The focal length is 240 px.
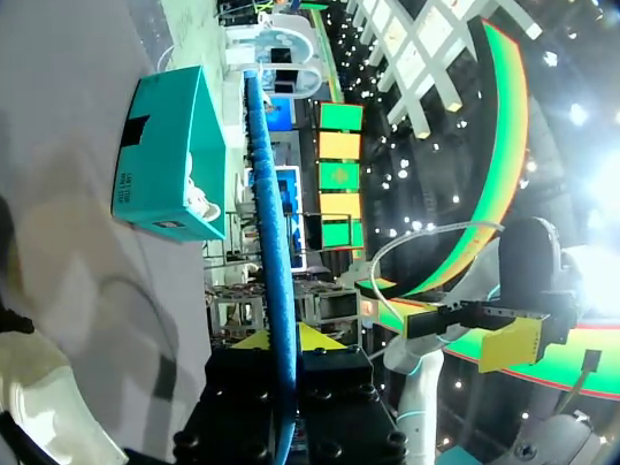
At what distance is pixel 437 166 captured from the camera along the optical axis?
492.5 cm

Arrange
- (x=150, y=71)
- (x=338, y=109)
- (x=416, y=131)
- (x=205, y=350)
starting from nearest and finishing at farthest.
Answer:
(x=150, y=71) → (x=205, y=350) → (x=416, y=131) → (x=338, y=109)

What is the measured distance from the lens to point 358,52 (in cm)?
679.9

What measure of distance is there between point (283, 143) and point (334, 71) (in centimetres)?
328.0

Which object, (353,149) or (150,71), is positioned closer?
(150,71)

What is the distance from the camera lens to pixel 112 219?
0.986 feet

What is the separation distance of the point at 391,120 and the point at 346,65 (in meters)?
3.406

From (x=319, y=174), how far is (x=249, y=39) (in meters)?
4.518

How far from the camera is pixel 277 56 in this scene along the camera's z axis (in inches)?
184.23

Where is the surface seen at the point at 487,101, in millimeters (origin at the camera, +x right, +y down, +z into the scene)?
(3360, -2457, 3171)

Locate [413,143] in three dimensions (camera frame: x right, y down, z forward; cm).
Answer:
(270.3, -231.5, 563.4)

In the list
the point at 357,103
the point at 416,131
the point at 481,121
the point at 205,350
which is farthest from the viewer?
the point at 357,103

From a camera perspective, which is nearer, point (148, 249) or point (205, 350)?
point (148, 249)

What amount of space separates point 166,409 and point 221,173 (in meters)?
0.662

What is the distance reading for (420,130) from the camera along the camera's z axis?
497.0cm

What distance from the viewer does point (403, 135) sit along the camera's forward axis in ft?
19.702

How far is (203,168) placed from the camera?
68.4 cm

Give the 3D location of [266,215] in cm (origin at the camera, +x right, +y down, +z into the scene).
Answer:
(-1.2, -0.4, 6.4)

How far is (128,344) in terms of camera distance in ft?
0.978

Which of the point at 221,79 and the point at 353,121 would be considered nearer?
the point at 221,79

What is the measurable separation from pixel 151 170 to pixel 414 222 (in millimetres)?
6258

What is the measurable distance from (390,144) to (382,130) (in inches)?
23.54

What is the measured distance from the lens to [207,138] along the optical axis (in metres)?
0.630
